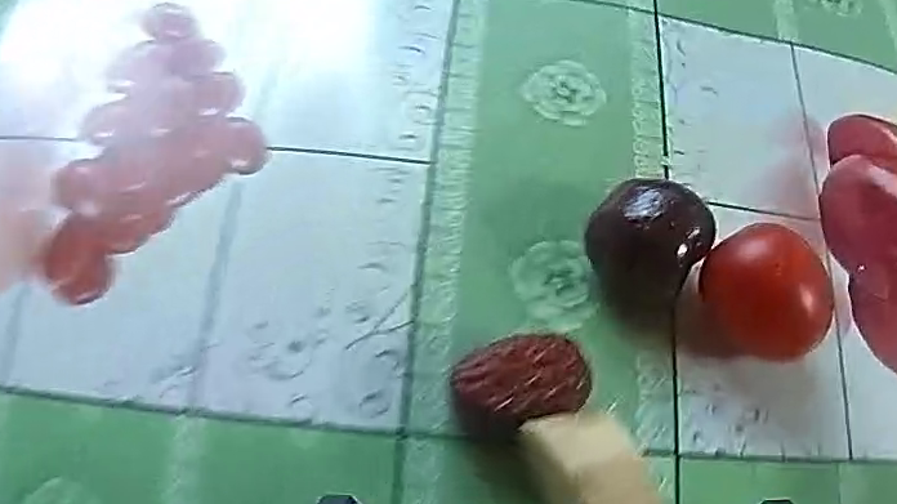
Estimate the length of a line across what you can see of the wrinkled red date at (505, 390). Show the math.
True size ≈ 2.9 cm
Endpoints: (455, 415), (581, 353)
Apparent size = sqrt((581 - 455)^2 + (415 - 353)^2) = 140 px
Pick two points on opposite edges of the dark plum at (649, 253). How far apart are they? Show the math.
True size ≈ 2.7 cm
Endpoints: (586, 222), (692, 274)
Apparent size = sqrt((692 - 586)^2 + (274 - 222)^2) = 118 px
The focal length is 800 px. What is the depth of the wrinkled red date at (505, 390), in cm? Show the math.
Distance from the camera = focal length * true size / apparent size = 800 * 2.9 / 140 = 16.6 cm
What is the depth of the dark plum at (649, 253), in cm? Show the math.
Distance from the camera = focal length * true size / apparent size = 800 * 2.7 / 118 = 18.3 cm
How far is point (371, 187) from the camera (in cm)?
18.7
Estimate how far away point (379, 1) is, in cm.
21.2
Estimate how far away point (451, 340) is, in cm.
17.6
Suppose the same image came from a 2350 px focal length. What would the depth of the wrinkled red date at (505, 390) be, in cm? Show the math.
Distance from the camera = focal length * true size / apparent size = 2350 * 2.9 / 140 = 48.7 cm
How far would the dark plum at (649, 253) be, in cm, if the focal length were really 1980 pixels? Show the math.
Distance from the camera = focal length * true size / apparent size = 1980 * 2.7 / 118 = 45.3 cm
